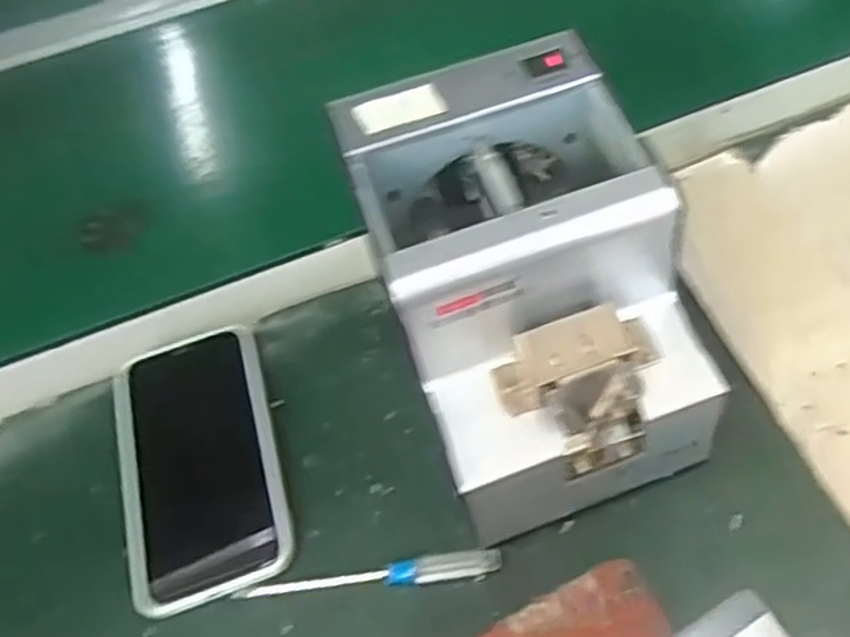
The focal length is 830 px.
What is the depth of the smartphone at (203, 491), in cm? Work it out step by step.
Edges: (170, 346), (220, 599)
Real size across the line of sight ≈ 13.4 cm
Apparent size = √((220 − 170)² + (599 − 346)²) = 258 px
Depth = focal length × real size ÷ apparent size = 830 × 13.4 ÷ 258 = 43.1 cm
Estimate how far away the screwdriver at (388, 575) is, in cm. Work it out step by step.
Edges: (231, 595), (502, 560)
Real size across the line of sight ≈ 13.0 cm
Apparent size = √((502 − 231)² + (595 − 560)²) = 273 px
Depth = focal length × real size ÷ apparent size = 830 × 13.0 ÷ 273 = 39.5 cm
